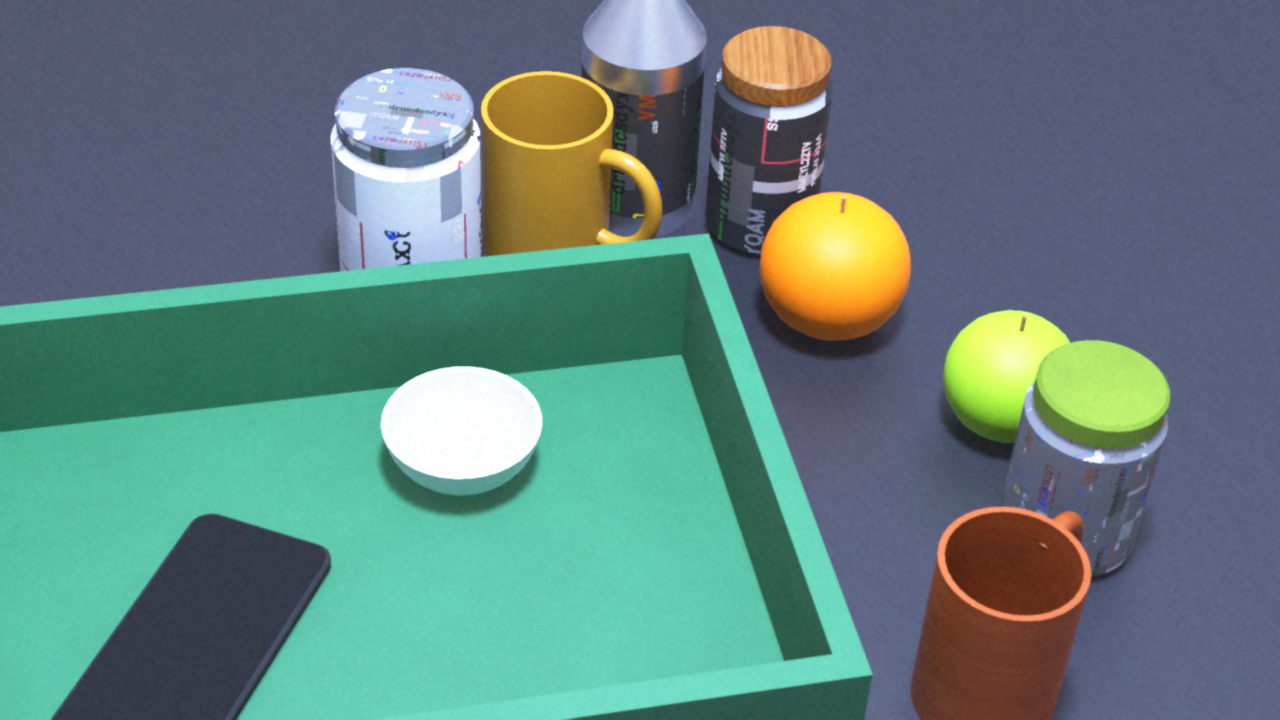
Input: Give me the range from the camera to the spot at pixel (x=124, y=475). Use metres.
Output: 1.05
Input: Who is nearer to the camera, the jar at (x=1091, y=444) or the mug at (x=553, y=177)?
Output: jar
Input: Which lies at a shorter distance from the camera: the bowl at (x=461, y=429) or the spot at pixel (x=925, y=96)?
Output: bowl at (x=461, y=429)
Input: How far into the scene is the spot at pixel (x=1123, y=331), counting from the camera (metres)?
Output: 1.17
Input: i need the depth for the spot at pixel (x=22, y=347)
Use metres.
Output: 1.04
